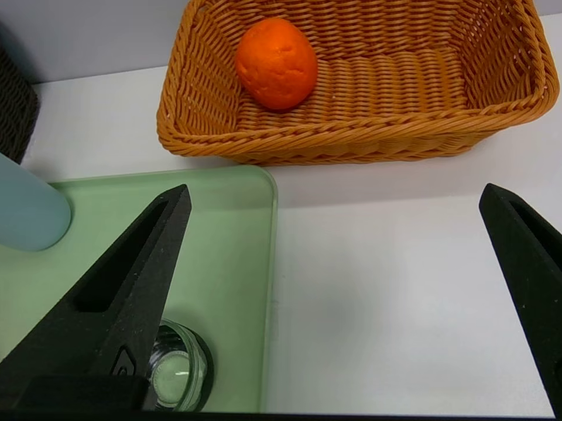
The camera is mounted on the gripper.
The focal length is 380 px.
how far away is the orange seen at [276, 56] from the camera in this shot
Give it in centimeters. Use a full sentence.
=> Relative to the camera, the orange seen at [276, 56] sits at a depth of 31.9 cm.
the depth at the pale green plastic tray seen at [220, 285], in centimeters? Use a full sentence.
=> The z-distance from the camera to the pale green plastic tray seen at [220, 285] is 32.9 cm.
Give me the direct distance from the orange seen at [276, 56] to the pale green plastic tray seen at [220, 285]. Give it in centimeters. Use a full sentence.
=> Measured in 3D, the distance from the orange seen at [276, 56] to the pale green plastic tray seen at [220, 285] is 20.0 cm.
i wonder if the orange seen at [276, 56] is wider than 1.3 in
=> yep
